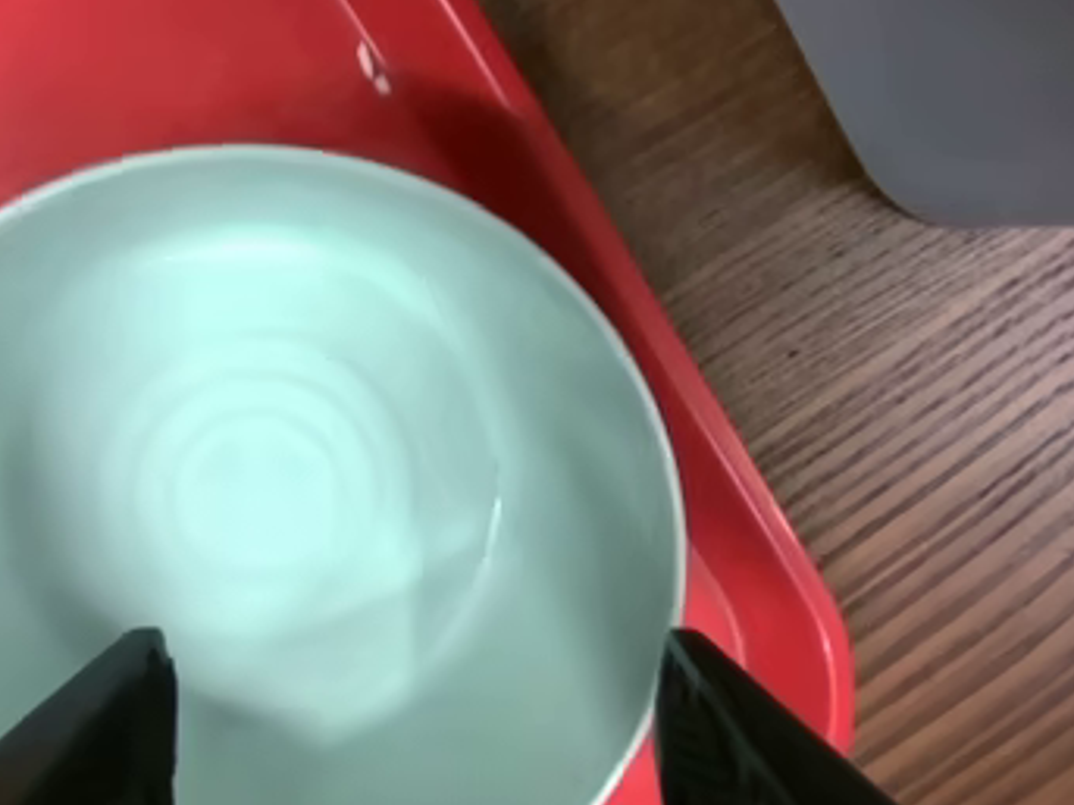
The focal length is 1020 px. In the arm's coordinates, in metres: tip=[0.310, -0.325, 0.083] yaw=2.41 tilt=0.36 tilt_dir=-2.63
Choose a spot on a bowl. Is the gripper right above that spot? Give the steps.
Bowl: at (239, 411)
Going straight down, the gripper lands at: (364, 474)
Error right in the picture ≈ -0.021 m
Error up in the picture ≈ 0.011 m
Picture right, in the arm's axes = (cos(yaw), sin(yaw)) = (cos(2.41), sin(2.41)) = (-0.744, 0.668)
Picture up, in the arm's axes = (-sin(yaw), cos(yaw)) = (-0.668, -0.744)
Move = error right · picture right + error up · picture up = -0.021 · (-0.744, 0.668) + 0.011 · (-0.668, -0.744) = (0.008, -0.022) m
Target = tip + move = (0.310, -0.325) + (0.008, -0.022) = (0.318, -0.347) m
Length of the move = √(0.008² + (-0.022)²) = 0.023 m
Lined up (within 0.02 m)? 0.023 ≥ 0.02, so no
